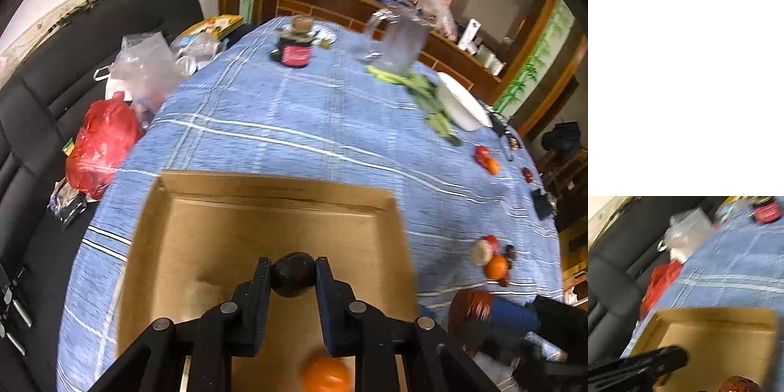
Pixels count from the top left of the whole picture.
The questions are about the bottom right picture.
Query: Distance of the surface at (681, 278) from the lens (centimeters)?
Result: Around 42.6cm.
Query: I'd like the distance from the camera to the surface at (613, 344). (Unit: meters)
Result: Around 1.079m.
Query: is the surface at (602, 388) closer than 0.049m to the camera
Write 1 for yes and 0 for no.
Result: 0
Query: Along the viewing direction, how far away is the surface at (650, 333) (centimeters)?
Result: Around 33.8cm.
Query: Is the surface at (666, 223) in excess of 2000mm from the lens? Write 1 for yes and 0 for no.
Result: 0
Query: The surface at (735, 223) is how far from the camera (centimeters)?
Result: Around 46.5cm.
